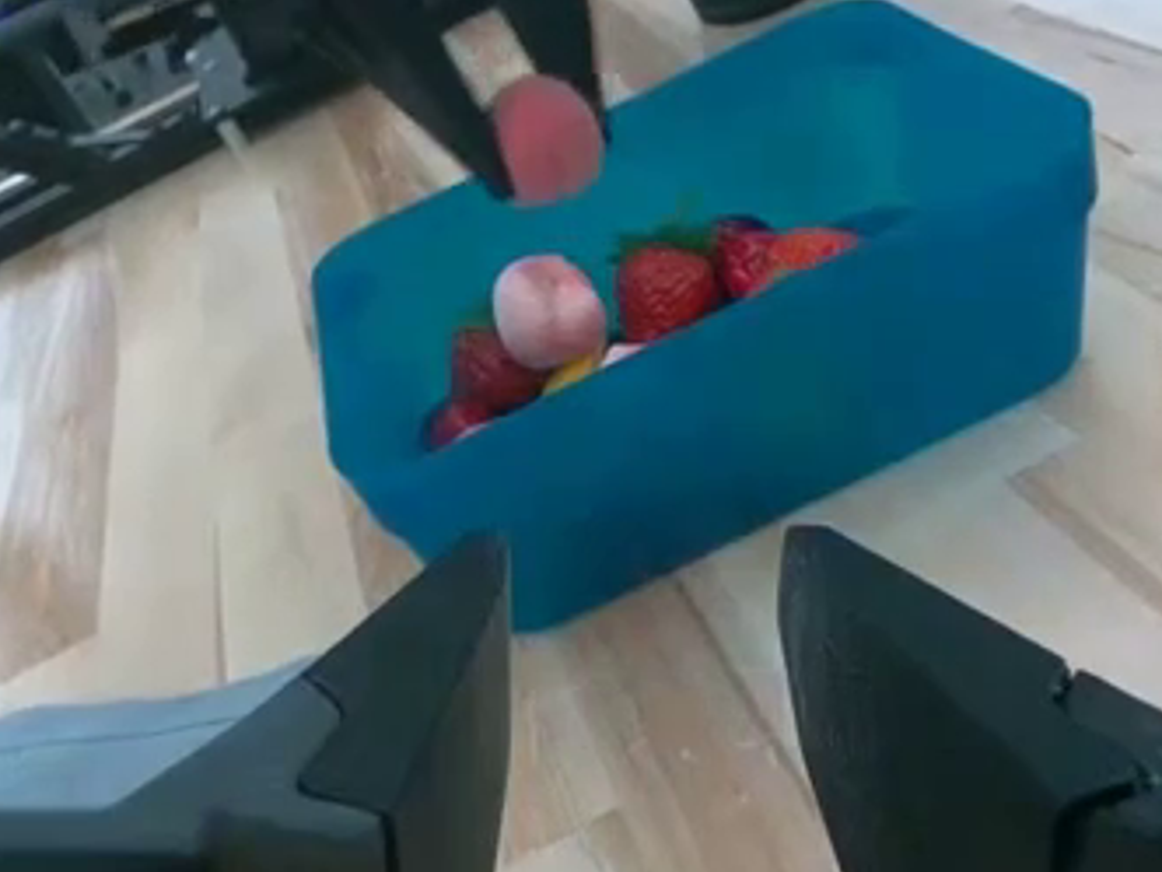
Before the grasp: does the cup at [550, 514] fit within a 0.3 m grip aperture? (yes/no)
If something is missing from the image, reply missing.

missing

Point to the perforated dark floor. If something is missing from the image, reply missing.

missing

